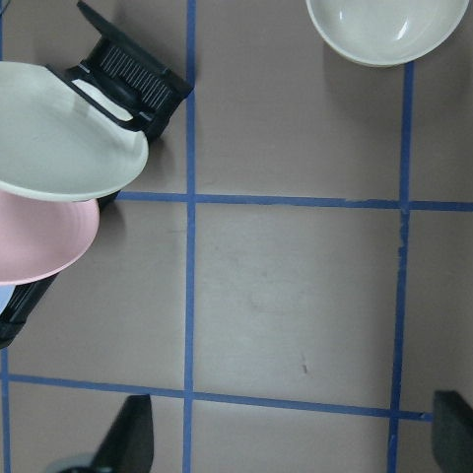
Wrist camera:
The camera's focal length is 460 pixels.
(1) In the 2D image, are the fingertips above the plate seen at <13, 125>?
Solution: no
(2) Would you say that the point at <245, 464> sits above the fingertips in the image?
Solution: no
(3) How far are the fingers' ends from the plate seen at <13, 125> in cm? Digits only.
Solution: 41.6
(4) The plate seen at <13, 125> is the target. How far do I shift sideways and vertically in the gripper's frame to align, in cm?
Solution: 25.1 to the left, 13.5 up
